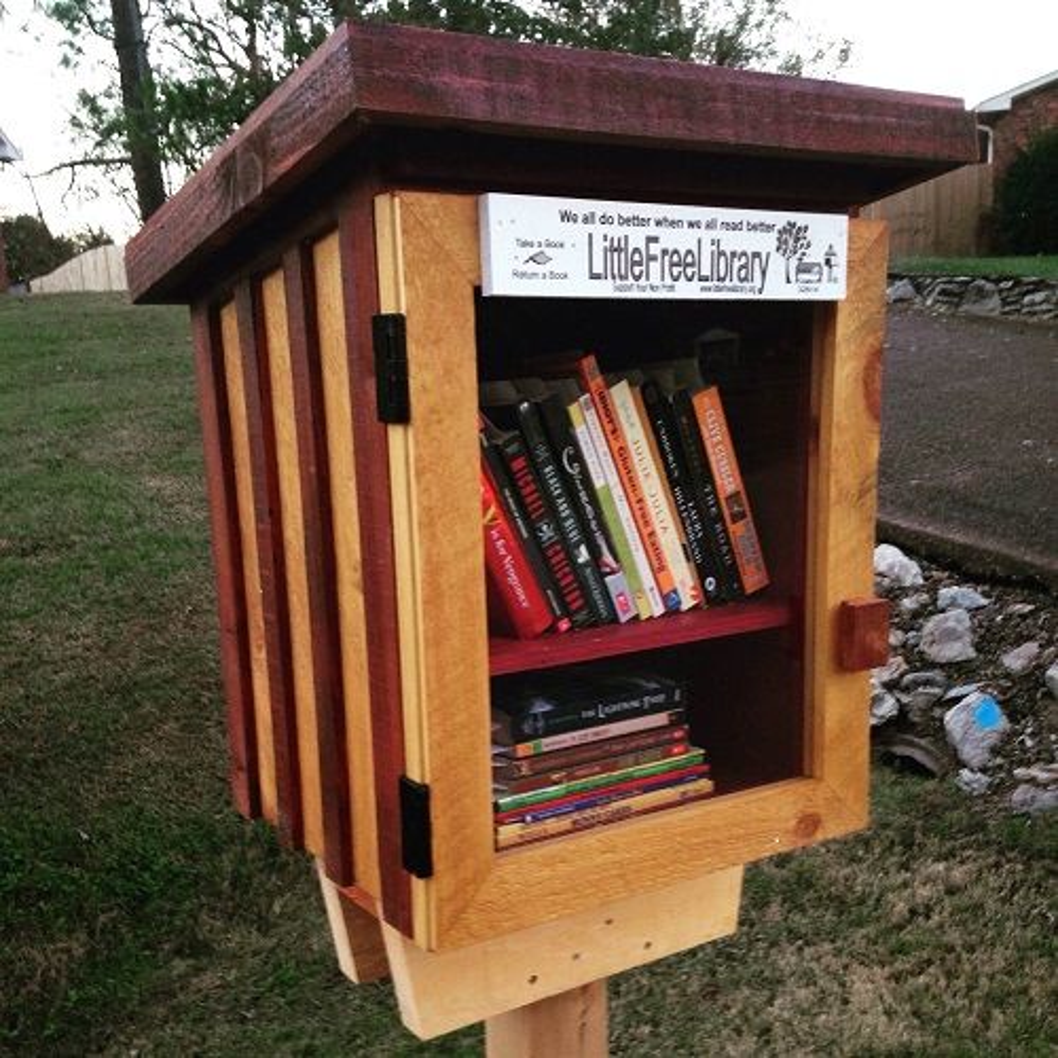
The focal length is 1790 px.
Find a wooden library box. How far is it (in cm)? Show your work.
Location: (398, 466)
Endpoints: (500, 1008), (551, 51)
Span in pixels = sqrt((551 - 500)**2 + (1008 - 51)**2) = 958 px
Physical span ~ 72.5 cm
Distance = focal length * physical span / span in pixels = 1790 * 72.5 / 958 = 135.5 cm
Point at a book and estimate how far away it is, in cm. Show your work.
Location: (629, 479)
Endpoints: (585, 354), (676, 610)
Span in pixels = sqrt((676 - 585)**2 + (610 - 354)**2) = 272 px
Physical span ~ 21.8 cm
Distance = focal length * physical span / span in pixels = 1790 * 21.8 / 272 = 143.5 cm
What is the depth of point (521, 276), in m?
1.256
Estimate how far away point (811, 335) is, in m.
1.446
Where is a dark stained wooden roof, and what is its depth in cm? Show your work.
Location: (540, 113)
Endpoints: (134, 240), (959, 106)
Span in pixels = sqrt((959 - 134)**2 + (240 - 106)**2) = 836 px
Physical span ~ 58.7 cm
Distance = focal length * physical span / span in pixels = 1790 * 58.7 / 836 = 125.7 cm
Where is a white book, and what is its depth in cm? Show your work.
Location: (654, 494)
Endpoints: (618, 381), (692, 606)
Span in pixels = sqrt((692 - 618)**2 + (606 - 381)**2) = 237 px
Physical span ~ 19.3 cm
Distance = focal length * physical span / span in pixels = 1790 * 19.3 / 237 = 145.8 cm
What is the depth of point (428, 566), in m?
1.260
